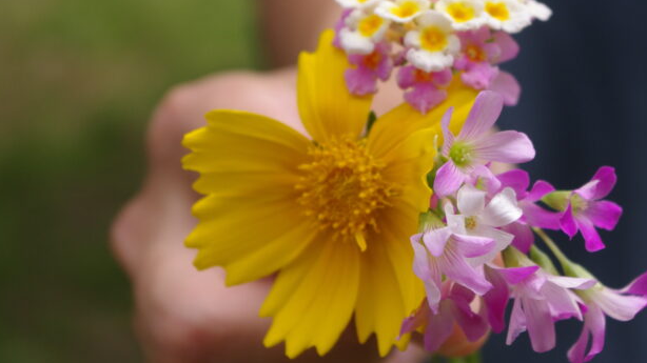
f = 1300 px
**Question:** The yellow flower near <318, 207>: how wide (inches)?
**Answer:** Just about 2.2 in.

